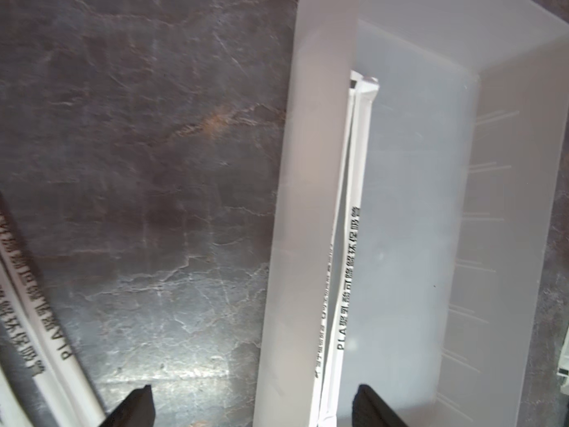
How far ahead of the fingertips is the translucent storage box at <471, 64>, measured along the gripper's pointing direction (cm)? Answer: ~18.2 centimeters.
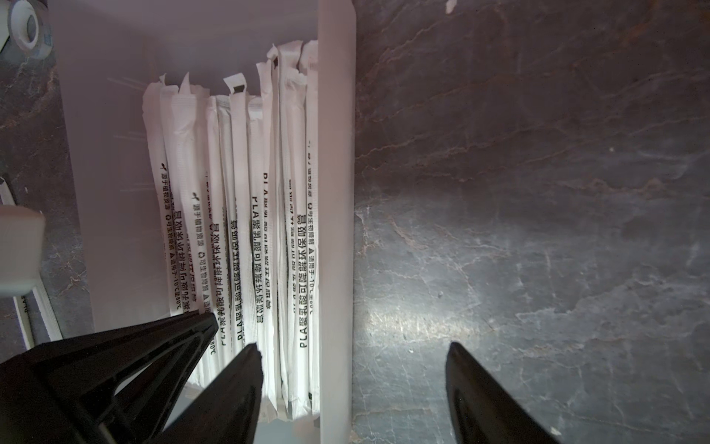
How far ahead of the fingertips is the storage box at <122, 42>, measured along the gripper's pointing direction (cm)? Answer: ~15.0 centimeters.
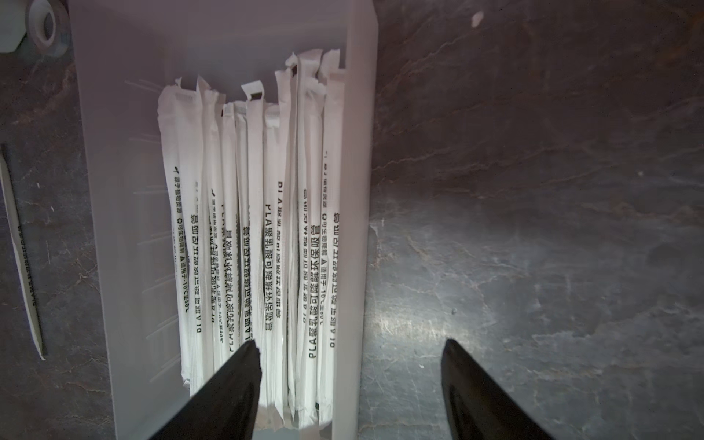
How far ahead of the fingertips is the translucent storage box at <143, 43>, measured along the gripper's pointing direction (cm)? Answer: ~14.9 centimeters.
